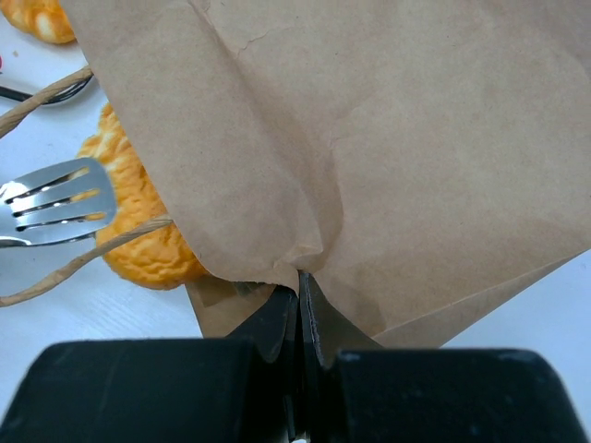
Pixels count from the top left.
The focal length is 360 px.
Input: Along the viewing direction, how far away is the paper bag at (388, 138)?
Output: 0.170 meters
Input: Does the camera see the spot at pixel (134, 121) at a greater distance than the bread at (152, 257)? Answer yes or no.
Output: No
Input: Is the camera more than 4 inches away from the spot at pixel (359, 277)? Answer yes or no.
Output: Yes
